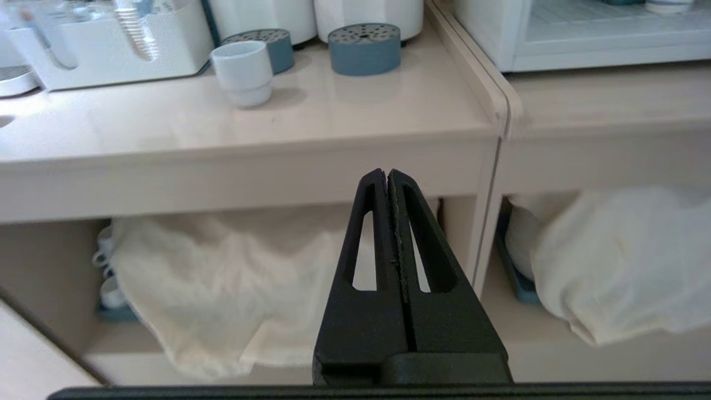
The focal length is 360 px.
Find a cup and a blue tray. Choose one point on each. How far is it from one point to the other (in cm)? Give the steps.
Cup: pixel (240, 59), depth ~ 46.2 cm
Blue tray: pixel (522, 285), depth ~ 78.2 cm
Gap in the image plane ~ 62.6 cm
Depth gap = 78.2 - 46.2 = 32.0 cm
Distance = sqrt(gap in the image plane**2 + depth gap**2) = sqrt(62.6**2 + 32.0**2) = 70.3 cm
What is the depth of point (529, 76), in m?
0.51
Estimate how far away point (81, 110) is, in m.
0.56
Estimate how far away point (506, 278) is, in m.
0.84
